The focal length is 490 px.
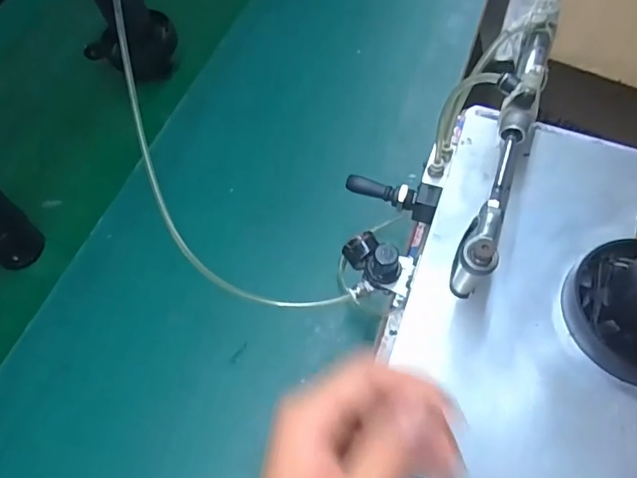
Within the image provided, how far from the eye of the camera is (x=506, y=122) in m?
0.361

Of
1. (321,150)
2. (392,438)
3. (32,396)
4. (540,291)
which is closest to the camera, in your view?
(392,438)

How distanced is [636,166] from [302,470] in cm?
36.3

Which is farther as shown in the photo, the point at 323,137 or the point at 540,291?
the point at 323,137

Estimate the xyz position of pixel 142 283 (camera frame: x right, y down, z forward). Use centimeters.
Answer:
(-18.9, 4.8, 52.4)

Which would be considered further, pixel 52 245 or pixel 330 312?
pixel 52 245

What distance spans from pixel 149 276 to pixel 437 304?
31.8 centimetres

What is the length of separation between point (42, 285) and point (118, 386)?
198 millimetres

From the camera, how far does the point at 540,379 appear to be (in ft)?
1.053

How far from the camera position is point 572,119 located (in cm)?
90.2

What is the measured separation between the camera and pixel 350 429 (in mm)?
217

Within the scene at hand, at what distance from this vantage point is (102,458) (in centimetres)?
47.0

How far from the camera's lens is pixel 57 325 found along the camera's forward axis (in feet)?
1.648

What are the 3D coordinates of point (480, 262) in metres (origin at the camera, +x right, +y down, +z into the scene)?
(0.101, 0.015, 0.305)

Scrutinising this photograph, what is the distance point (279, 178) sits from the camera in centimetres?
61.9

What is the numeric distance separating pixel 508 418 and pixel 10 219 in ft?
1.705

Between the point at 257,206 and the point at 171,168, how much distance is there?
112mm

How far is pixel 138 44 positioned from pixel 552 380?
2.086ft

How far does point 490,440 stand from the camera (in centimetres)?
31.0

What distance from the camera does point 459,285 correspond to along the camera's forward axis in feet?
1.165

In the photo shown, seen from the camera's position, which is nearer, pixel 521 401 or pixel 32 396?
pixel 521 401

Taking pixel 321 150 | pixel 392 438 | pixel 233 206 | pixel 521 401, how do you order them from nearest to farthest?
pixel 392 438, pixel 521 401, pixel 233 206, pixel 321 150

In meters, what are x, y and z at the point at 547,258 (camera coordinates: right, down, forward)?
(0.170, 0.015, 0.363)
